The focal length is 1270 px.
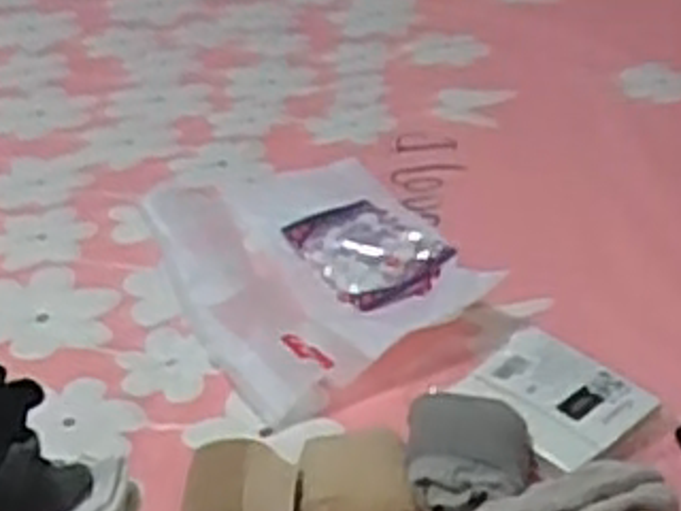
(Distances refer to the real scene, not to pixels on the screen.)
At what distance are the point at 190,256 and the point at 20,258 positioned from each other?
0.383 ft

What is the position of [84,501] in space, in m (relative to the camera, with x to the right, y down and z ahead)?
(-0.118, 0.113, 0.579)

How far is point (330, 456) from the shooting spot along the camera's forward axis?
2.316 ft

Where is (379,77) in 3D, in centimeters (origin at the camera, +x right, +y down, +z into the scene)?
(3.4, -15.4, 110.3)

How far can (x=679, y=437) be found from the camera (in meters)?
0.709

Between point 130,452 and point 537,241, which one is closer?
point 130,452

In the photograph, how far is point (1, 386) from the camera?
577 millimetres

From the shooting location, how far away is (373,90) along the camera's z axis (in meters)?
1.082

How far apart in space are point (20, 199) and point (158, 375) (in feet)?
0.664

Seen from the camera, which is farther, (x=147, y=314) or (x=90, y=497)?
(x=147, y=314)

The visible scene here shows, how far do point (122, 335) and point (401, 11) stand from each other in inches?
19.46

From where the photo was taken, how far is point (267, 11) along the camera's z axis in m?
1.167

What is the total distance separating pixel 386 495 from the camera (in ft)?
2.223

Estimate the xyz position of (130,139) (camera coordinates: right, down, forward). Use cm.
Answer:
(-16.6, -9.2, 100.1)

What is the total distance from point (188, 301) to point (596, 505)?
32.0 centimetres

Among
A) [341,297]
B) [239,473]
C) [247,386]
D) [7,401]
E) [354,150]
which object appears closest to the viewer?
[7,401]

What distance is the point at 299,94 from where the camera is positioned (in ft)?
3.565

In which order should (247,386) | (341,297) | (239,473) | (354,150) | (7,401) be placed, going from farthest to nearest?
1. (354,150)
2. (341,297)
3. (247,386)
4. (239,473)
5. (7,401)

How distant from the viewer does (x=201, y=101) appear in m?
1.041

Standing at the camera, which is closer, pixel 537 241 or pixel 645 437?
pixel 645 437

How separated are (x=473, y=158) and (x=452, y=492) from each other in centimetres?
38.2

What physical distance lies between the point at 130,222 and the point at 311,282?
0.141 metres

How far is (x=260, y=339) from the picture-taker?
80.2 cm
